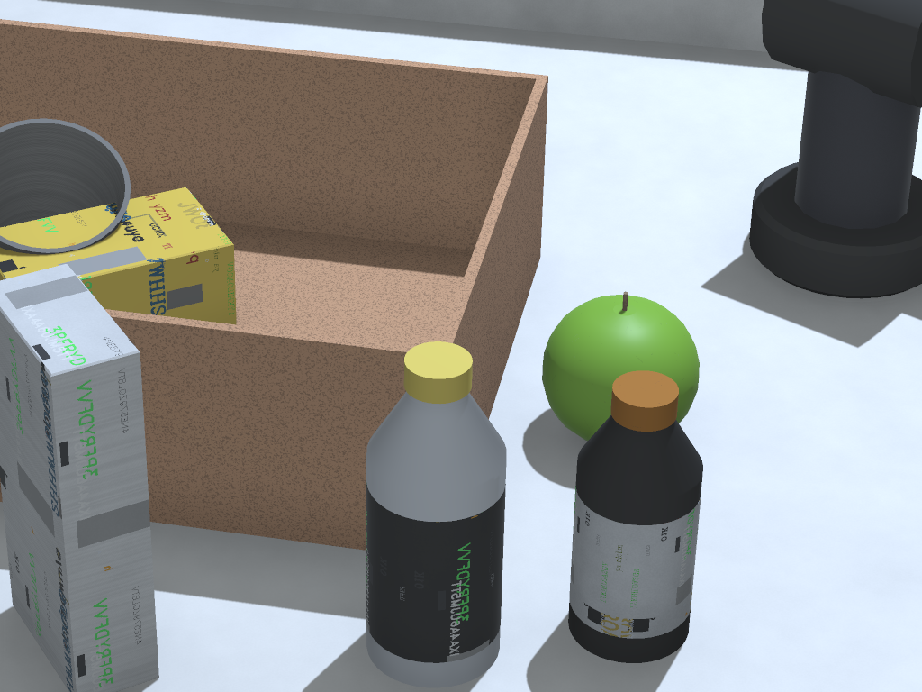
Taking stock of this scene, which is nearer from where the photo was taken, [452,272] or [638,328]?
[638,328]

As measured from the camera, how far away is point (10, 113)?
149.2 centimetres

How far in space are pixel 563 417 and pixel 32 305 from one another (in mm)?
325

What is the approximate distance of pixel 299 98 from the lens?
1.449m

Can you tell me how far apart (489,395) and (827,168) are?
0.842ft

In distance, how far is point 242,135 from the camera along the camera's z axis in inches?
57.87

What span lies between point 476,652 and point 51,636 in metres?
0.196

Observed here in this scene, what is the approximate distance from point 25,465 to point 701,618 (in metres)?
0.332

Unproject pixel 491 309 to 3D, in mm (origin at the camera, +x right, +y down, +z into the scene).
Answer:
(16, -19, 1297)

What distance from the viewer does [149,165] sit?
1493 millimetres

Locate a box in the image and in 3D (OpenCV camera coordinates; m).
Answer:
(76, 482), at (-0.166, 0.059, 1.075)

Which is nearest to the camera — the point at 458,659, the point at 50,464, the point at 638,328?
the point at 50,464

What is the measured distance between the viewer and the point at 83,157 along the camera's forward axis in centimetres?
139.9

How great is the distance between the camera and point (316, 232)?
1.496 m

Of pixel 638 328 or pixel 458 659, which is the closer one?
pixel 458 659

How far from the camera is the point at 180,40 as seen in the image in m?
1.447

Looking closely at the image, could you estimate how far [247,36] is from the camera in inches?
67.93

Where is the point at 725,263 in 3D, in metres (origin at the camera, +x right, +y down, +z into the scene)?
(0.157, -0.049, 1.481)
